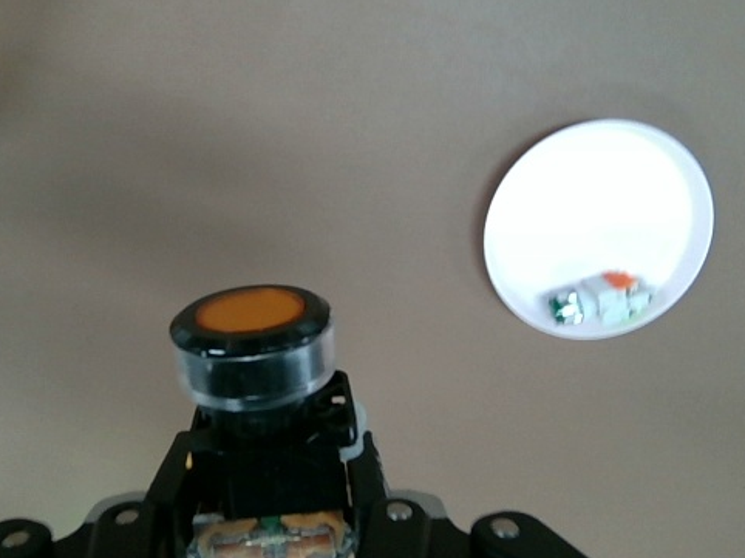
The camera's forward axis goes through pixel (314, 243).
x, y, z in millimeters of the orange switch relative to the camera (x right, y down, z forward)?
(-13, 18, 122)

